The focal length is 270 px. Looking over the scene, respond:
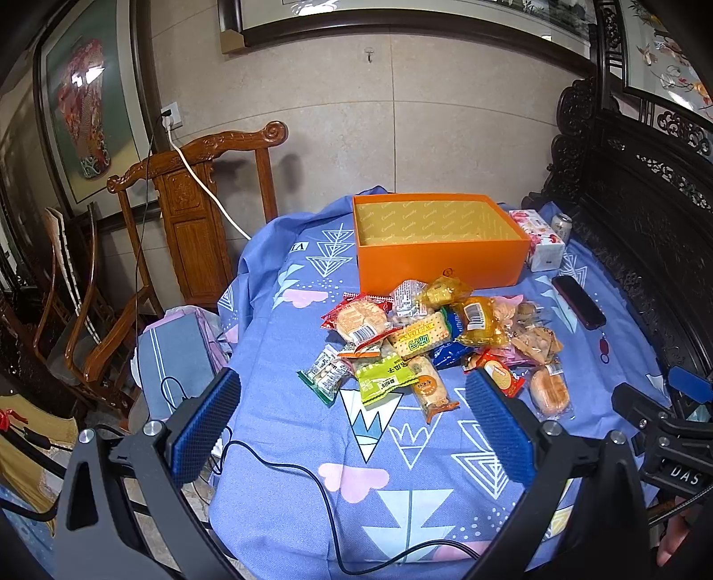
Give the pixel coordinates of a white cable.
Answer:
(211, 196)

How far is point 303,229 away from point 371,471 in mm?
608

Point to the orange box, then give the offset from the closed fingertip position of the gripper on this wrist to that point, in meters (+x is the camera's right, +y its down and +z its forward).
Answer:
(439, 263), offset (0.153, -0.088, 0.333)

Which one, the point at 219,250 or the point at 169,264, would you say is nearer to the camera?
the point at 219,250

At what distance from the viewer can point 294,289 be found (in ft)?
1.802

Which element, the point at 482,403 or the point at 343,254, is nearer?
the point at 482,403

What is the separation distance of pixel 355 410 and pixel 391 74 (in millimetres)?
732

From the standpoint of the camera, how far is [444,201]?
1.988 feet

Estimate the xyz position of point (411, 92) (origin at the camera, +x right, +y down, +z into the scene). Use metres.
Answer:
(0.148, -0.512, 0.547)

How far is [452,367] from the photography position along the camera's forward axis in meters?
0.390

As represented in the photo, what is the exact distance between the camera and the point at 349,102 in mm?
580

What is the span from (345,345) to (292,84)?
0.651 meters

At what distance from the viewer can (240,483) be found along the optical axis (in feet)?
0.890

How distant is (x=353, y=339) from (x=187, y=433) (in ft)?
1.018

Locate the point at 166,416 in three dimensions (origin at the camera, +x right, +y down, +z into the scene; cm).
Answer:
(-46.6, 30.7, 52.0)

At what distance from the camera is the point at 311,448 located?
1.030 ft

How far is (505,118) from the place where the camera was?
1.802 feet

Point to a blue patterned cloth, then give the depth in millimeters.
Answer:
(290, 428), 335 millimeters

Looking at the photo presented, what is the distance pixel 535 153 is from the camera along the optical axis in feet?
1.959

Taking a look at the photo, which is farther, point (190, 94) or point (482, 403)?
point (190, 94)
